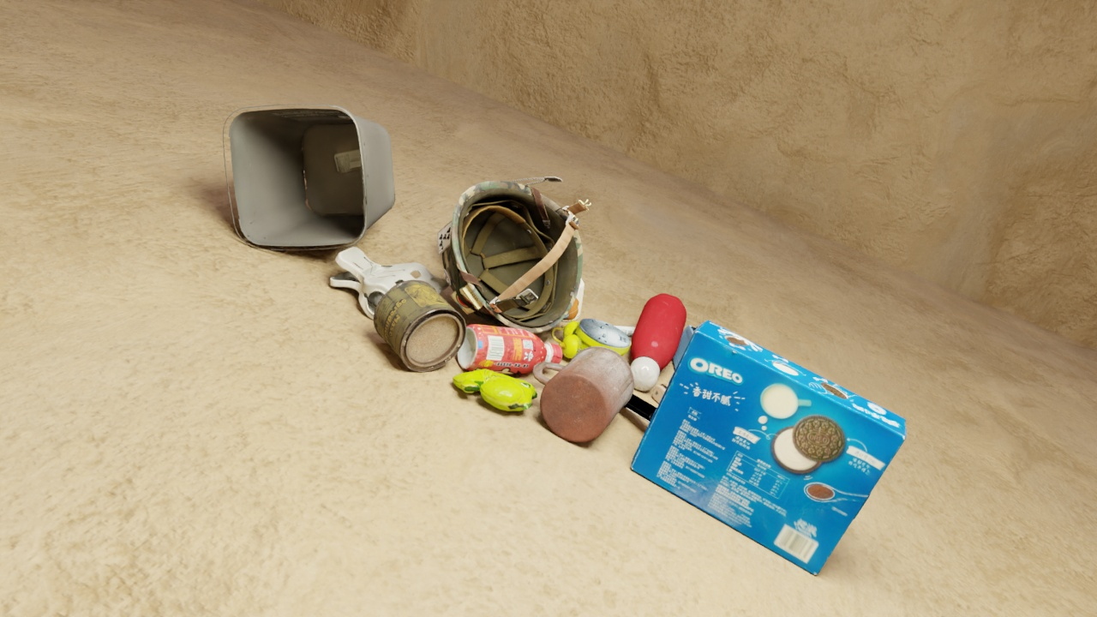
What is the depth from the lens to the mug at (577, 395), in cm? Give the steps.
Opposite edges: (533, 373), (632, 374)
True size across the line of sight ≈ 12.1 cm
Apparent size = √((632 − 533)² + (374 − 373)²) = 99 px
Focal length ≈ 790 px
Distance from the camera = focal length × true size ÷ apparent size = 790 × 12.1 ÷ 99 = 96.6 cm
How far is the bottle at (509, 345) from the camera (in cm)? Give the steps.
Opposite edges: (459, 348), (562, 355)
True size across the line of sight ≈ 13.5 cm
Apparent size = √((562 − 459)² + (355 − 348)²) = 103 px
Distance from the camera = focal length × true size ÷ apparent size = 790 × 13.5 ÷ 103 = 103.5 cm
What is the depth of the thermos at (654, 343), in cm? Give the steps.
Opposite edges: (670, 294), (639, 391)
True size across the line of sight ≈ 15.6 cm
Apparent size = √((670 − 639)² + (391 − 294)²) = 102 px
Distance from the camera = focal length × true size ÷ apparent size = 790 × 15.6 ÷ 102 = 120.8 cm
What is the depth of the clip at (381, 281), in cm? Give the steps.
Opposite edges: (335, 260), (442, 287)
True size across the line of sight ≈ 15.2 cm
Apparent size = √((442 − 335)² + (287 − 260)²) = 110 px
Distance from the camera = focal length × true size ÷ apparent size = 790 × 15.2 ÷ 110 = 109.2 cm
